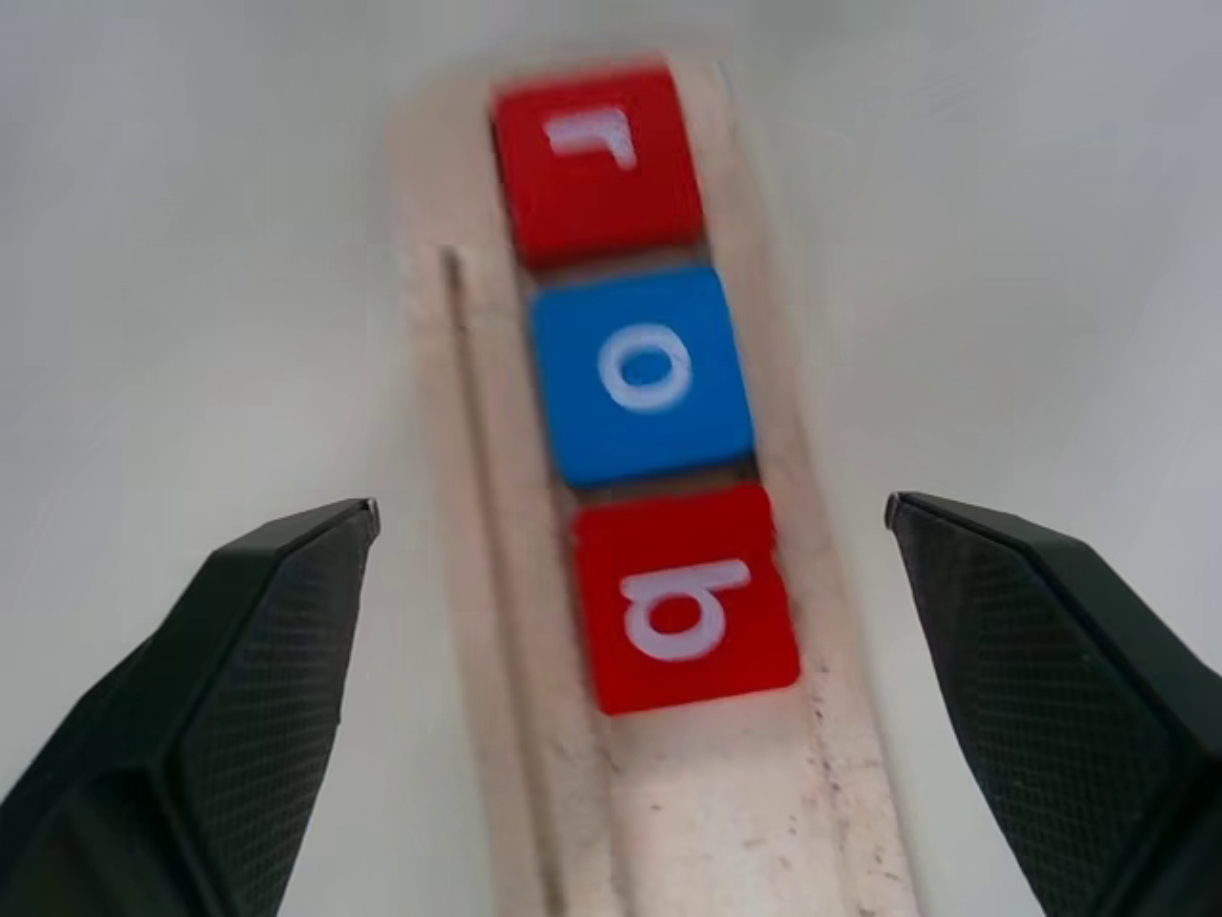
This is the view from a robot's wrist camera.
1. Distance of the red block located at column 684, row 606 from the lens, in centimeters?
10.6
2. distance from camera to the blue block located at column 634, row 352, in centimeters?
11.2
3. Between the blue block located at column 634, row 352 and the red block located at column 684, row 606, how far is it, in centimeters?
3.8
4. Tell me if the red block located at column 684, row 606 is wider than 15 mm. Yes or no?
yes
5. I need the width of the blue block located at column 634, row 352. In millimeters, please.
29
